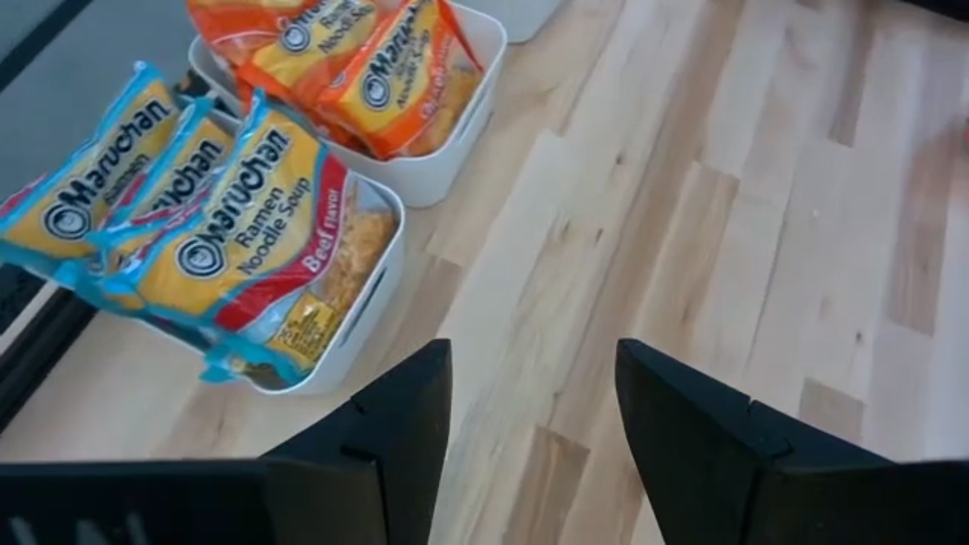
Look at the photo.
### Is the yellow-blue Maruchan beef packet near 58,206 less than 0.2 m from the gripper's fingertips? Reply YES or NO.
NO

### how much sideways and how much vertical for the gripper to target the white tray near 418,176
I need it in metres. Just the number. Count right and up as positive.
(-0.060, 0.004)

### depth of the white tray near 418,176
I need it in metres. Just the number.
0.343

